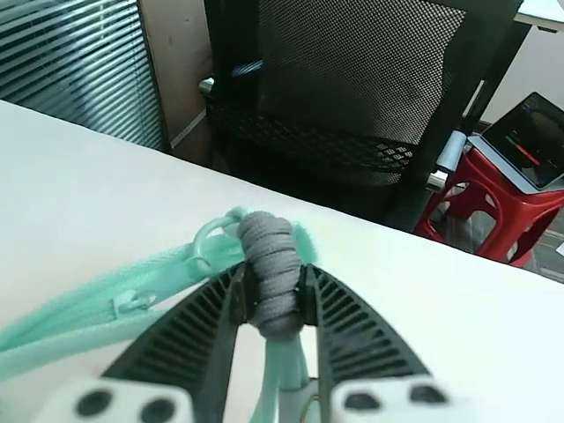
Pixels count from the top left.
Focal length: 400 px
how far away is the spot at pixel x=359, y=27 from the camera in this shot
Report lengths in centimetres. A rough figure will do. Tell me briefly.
66 cm.

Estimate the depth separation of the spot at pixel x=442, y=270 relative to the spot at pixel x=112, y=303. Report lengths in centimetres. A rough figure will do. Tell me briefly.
Estimated 26 cm.

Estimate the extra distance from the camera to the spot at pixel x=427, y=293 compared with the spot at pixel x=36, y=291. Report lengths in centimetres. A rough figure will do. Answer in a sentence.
The gap is 7 cm.

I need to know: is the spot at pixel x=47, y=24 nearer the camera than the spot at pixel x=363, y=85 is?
No

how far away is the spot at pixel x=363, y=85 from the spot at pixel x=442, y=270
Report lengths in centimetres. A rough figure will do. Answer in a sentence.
I'd say 40 cm.

